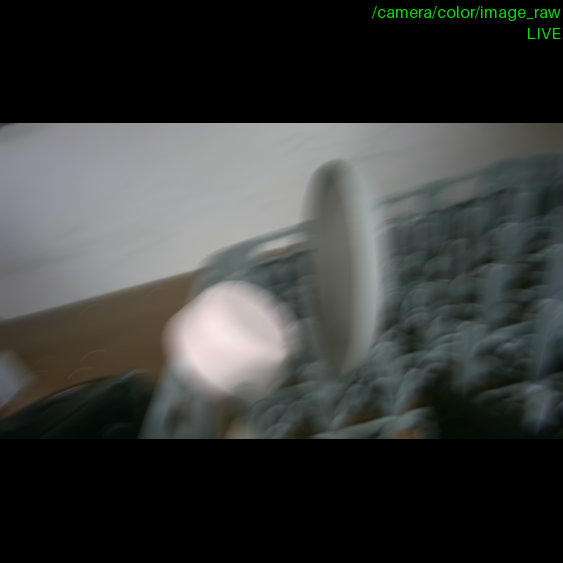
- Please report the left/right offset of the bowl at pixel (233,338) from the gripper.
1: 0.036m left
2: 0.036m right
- 1
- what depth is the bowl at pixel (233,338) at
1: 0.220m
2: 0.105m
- 1
